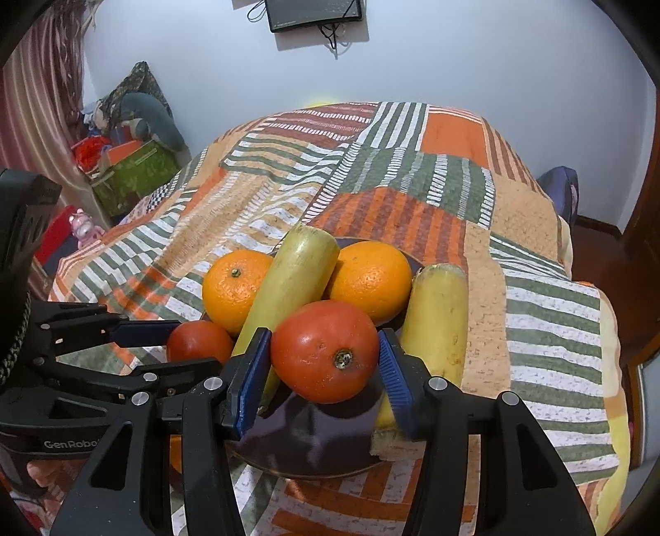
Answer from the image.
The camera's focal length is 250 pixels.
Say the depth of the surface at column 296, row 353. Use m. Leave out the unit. 0.098
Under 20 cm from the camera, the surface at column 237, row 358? Yes.
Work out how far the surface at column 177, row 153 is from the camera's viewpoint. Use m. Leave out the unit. 1.287
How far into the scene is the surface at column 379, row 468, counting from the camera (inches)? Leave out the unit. 4.2
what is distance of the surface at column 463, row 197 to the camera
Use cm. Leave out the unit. 26.4
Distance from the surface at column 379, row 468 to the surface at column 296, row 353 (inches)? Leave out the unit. 3.4
